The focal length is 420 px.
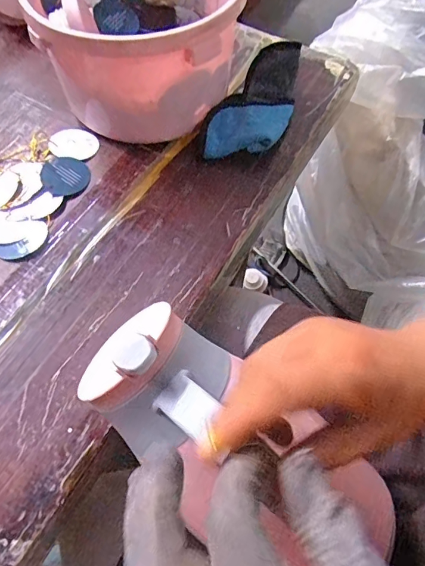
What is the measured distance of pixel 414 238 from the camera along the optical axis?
61.9cm

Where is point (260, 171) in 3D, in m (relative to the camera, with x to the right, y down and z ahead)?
(0.053, -0.123, 0.460)

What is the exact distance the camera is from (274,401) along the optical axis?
0.180 metres

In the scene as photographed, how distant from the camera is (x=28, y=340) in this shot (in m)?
0.365

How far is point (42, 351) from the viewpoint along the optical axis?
1.185 feet

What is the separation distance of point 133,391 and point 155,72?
0.293 m

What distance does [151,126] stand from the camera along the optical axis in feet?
1.499

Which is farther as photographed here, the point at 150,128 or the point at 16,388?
the point at 150,128

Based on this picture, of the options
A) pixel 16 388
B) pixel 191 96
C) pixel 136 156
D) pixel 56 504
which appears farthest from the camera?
pixel 136 156

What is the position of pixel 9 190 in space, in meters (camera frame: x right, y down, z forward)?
(-0.212, -0.096, 0.433)

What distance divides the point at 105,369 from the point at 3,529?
0.144m

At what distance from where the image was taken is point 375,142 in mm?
668

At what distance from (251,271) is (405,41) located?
68.0 centimetres

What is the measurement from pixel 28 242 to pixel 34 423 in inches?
7.01

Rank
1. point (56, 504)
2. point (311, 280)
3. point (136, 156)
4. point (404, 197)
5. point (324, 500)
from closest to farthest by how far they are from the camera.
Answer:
point (324, 500) < point (56, 504) < point (136, 156) < point (404, 197) < point (311, 280)

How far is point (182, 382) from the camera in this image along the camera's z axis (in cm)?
25.2

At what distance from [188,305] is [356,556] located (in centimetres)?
25.5

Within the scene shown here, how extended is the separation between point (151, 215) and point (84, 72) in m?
0.150

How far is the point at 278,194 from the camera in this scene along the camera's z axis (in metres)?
0.460

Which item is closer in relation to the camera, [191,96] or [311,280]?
[191,96]

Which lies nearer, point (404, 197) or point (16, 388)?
point (16, 388)

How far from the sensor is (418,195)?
0.608 meters

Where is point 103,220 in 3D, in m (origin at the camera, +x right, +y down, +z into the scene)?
(-0.113, -0.064, 0.431)
